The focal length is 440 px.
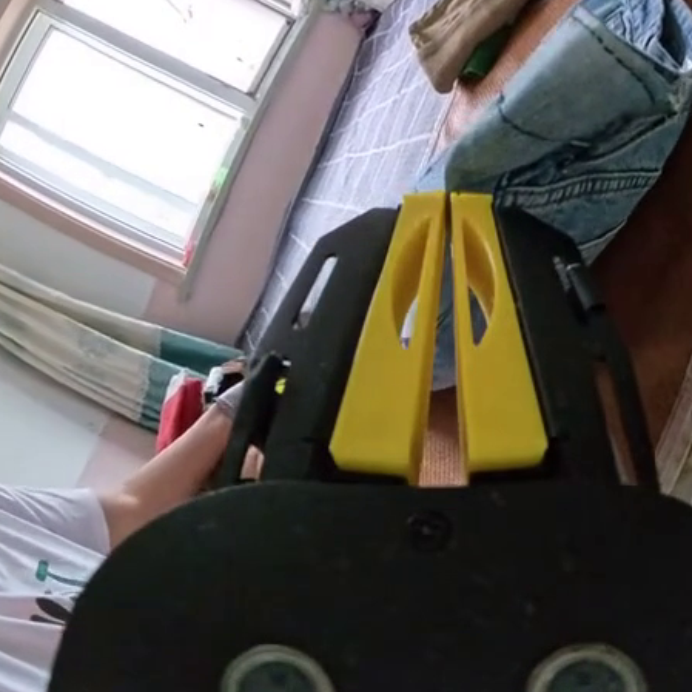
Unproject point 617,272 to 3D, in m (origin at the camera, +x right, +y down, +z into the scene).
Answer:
(0.235, -0.054, 0.331)

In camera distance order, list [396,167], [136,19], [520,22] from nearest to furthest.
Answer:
[520,22], [396,167], [136,19]

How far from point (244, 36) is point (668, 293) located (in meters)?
2.88

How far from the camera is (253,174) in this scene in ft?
7.59

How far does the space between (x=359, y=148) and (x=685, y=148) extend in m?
1.40

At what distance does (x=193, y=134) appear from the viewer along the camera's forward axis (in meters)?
2.49

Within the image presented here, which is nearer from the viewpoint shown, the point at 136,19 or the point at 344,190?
the point at 344,190

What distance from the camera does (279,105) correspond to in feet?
7.30

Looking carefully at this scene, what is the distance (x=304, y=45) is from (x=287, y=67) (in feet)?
0.55

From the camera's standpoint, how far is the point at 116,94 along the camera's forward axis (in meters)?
2.35

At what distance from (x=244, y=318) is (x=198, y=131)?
3.856 ft

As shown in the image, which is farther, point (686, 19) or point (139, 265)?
point (139, 265)

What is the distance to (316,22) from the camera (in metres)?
2.10

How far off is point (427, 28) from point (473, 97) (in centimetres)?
23.7

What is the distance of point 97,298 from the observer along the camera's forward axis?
233.3 cm

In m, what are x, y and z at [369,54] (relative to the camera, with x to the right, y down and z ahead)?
(0.056, -1.566, 2.050)

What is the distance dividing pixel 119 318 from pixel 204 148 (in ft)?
3.71

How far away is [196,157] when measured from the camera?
253.2 cm

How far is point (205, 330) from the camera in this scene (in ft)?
8.24

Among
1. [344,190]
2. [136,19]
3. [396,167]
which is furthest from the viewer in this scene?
[136,19]

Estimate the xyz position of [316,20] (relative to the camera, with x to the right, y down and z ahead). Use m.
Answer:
(-0.277, -1.829, 2.097)

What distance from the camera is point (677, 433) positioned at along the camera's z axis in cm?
26.2

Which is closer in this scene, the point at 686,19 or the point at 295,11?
the point at 686,19
